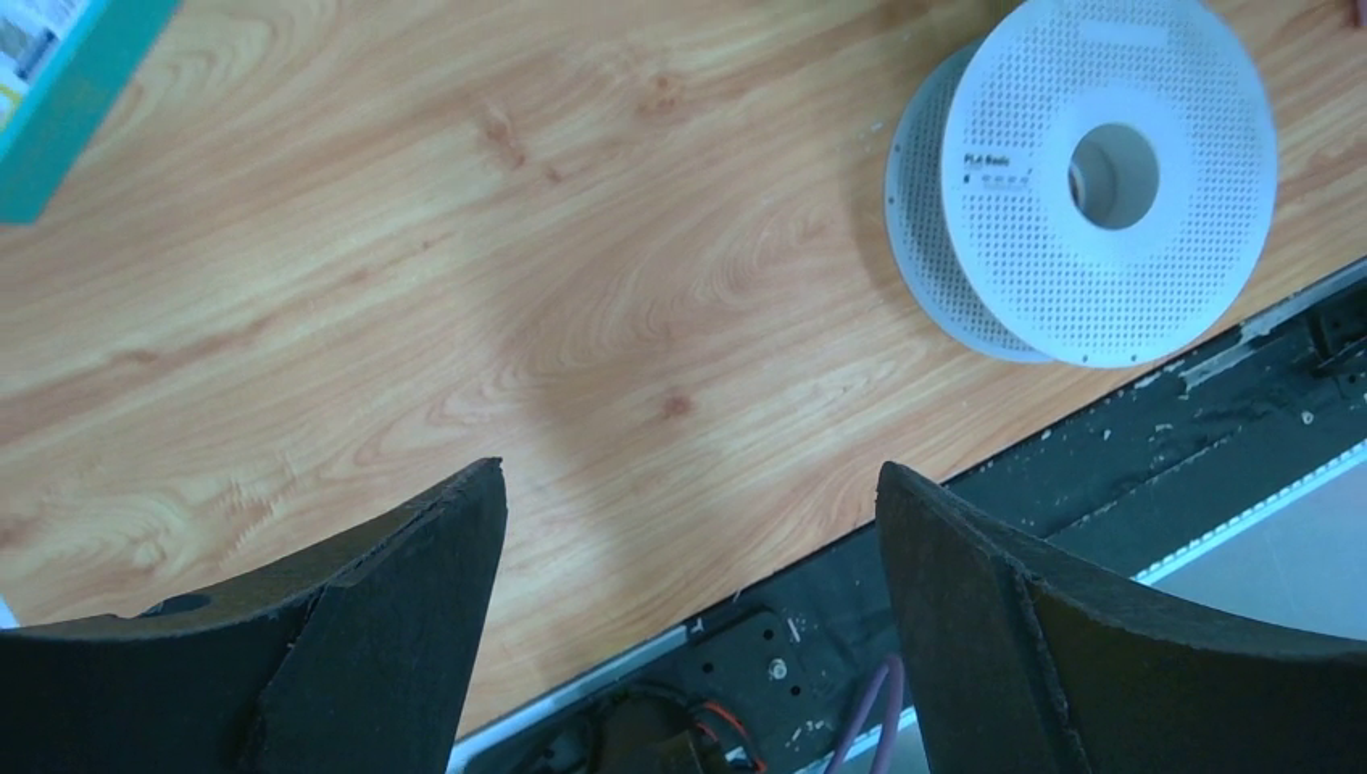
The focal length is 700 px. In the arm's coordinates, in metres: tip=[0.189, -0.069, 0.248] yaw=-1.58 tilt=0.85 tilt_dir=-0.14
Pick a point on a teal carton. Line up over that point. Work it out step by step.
Teal carton: at (73, 41)
Going straight down, the gripper lands at: (623, 400)
Offset right in the picture ≈ -0.238 m
Offset up in the picture ≈ 0.156 m
Picture right, in the arm's axes = (cos(yaw), sin(yaw)) = (cos(-1.58), sin(-1.58)) = (-0.009, -1.000)
Picture up, in the arm's axes = (-sin(yaw), cos(yaw)) = (1.000, -0.009)
Move = offset right · picture right + offset up · picture up = -0.238 · (-0.009, -1.000) + 0.156 · (1.000, -0.009) = (0.158, 0.237) m
Goal = tip + move = (0.189, -0.069) + (0.158, 0.237) = (0.347, 0.168) m
Length of the move = √(0.158² + 0.237²) = 0.285 m
Already lined up (within 0.02 m)? 0.285 ≥ 0.02, so no
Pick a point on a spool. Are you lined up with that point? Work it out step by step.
Spool: at (1013, 253)
Going straight down, the gripper lands at: (623, 400)
Offset right in the picture ≈ 0.192 m
Offset up in the picture ≈ 0.080 m
Picture right, in the arm's axes = (cos(yaw), sin(yaw)) = (cos(-1.58), sin(-1.58)) = (-0.009, -1.000)
Picture up, in the arm's axes = (-sin(yaw), cos(yaw)) = (1.000, -0.009)
Move = offset right · picture right + offset up · picture up = 0.192 · (-0.009, -1.000) + 0.080 · (1.000, -0.009) = (0.078, -0.193) m
Goal = tip + move = (0.189, -0.069) + (0.078, -0.193) = (0.267, -0.262) m
Length of the move = √(0.078² + (-0.193)²) = 0.208 m
Lined up (within 0.02 m)? 0.208 ≥ 0.02, so no
